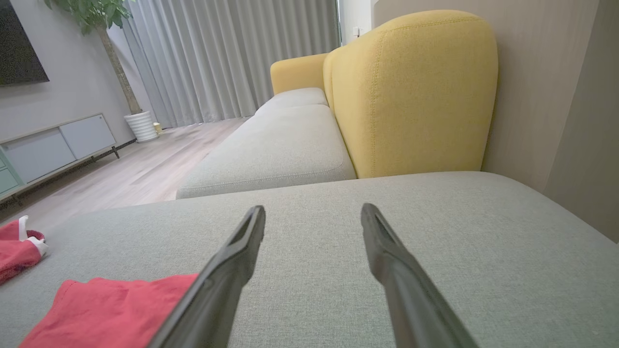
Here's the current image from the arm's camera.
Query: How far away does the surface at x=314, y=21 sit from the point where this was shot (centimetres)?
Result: 323.8
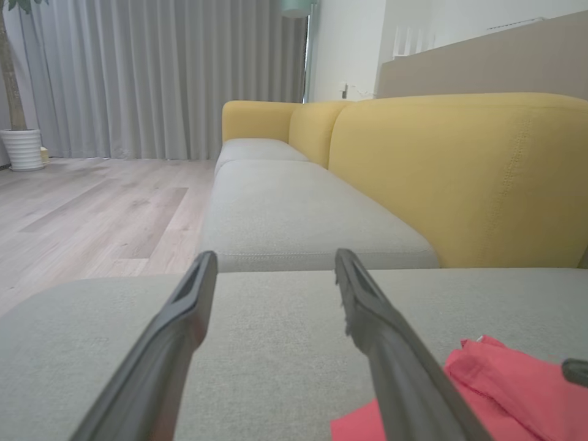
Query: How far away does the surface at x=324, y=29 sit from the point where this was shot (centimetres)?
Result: 287.5
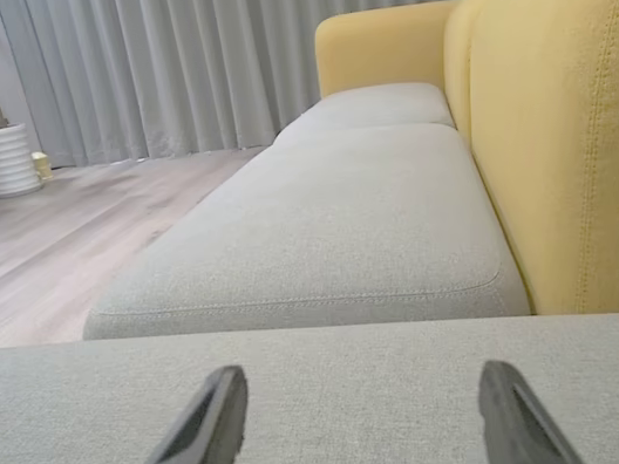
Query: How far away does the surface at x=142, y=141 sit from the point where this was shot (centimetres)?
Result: 422.4
